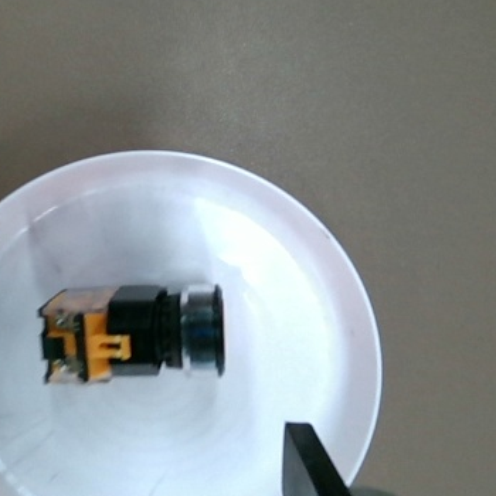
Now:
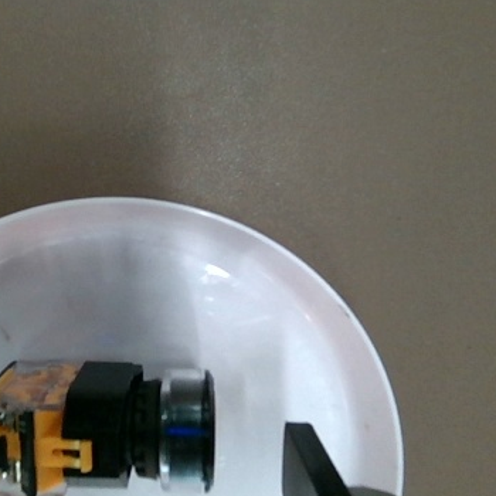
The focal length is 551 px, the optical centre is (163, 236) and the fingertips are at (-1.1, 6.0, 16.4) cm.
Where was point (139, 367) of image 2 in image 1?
[163, 288]
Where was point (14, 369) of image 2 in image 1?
[66, 293]
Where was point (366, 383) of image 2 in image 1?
[349, 297]
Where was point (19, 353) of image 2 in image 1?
[68, 283]
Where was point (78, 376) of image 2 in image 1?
[116, 294]
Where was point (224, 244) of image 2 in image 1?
[228, 187]
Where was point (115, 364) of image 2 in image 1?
[144, 286]
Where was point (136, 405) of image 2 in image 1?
[162, 310]
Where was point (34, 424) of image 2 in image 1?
[85, 325]
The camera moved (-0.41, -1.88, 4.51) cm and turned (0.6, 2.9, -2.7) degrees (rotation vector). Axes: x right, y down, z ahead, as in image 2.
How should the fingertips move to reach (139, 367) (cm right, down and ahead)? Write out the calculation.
Same point in image 1: (163, 288)
Lens distortion: small
Corrected for the turn = (163, 288) rotated by (-0.6, -2.9, 2.7) degrees = (132, 293)
Parallax in y = 293 − 367 = -74 px
Pixels from centre = 293 − 236 = 57 px
Depth = (focal length × move down − pixels from centre × move ahead) / parallax = (551 × (-1.88) − 57 × 4.51) / (-74) = (-1035.88 − 257.07) / (-74) = -1292.95 / (-74) = 17.5 cm
Right of the camera = (x − centre x) × depth / focal length = (139 − 163) × 17.5 / 551 = -0.8 cm
Down from the camera = (y − centre y) × depth / focal length = (367 − 236) × 17.5 / 551 = 4.2 cm
Offset = (right, down, depth) − fingertips = (-0.8, 4.2, 17.5) − (-1.1, 6.0, 16.4) = (0.3, -1.8, 1.1) cm
Between the fingers? maybe
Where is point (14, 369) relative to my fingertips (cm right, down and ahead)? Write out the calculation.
Same point in image 1: (66, 293)
Lens distortion: small
Corrected for the turn = (66, 293) rotated by (-0.6, -2.9, 2.7) degrees = (34, 294)
Parallax in y = 294 − 369 = -75 px
Pixels from centre = 294 − 236 = 58 px
Depth = (focal length × move down − pixels from centre × move ahead) / parallax = (551 × (-1.88) − 58 × 4.51) / (-75) = (-1035.88 − 261.58) / (-75) = -1297.46 / (-75) = 17.3 cm
Right of the camera = (x − centre x) × depth / focal length = (14 − 163) × 17.3 / 551 = -4.7 cm
Down from the camera = (y − centre y) × depth / focal length = (369 − 236) × 17.3 / 551 = 4.2 cm
Offset = (right, down, depth) − fingertips = (-4.7, 4.2, 17.3) − (-1.1, 6.0, 16.4) = (-3.6, -1.8, 0.9) cm
Between the fingers? maybe
